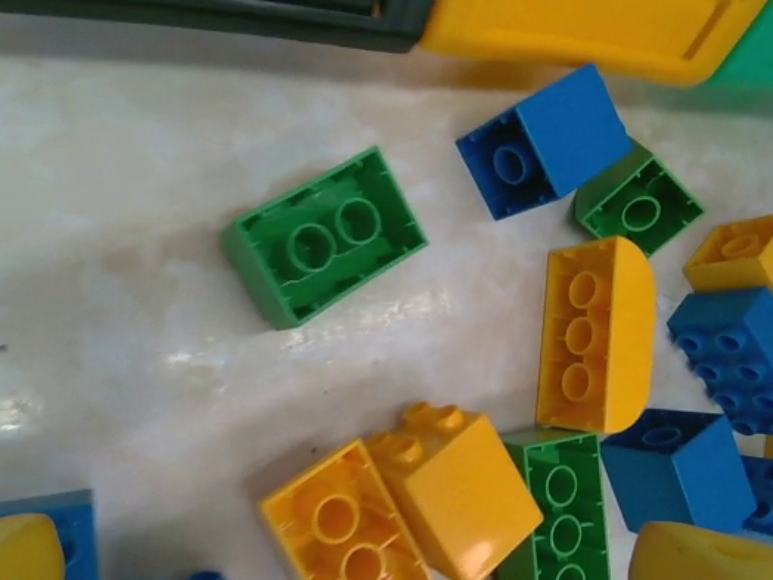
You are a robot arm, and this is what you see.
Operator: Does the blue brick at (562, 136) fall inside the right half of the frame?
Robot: Yes
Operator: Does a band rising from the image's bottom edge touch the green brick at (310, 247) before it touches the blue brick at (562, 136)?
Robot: Yes
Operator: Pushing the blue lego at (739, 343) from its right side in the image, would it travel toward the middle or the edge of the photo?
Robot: The middle
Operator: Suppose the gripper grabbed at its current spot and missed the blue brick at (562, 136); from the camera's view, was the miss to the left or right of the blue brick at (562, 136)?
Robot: Left
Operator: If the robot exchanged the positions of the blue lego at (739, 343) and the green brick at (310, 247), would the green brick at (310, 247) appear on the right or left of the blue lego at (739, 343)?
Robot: Right
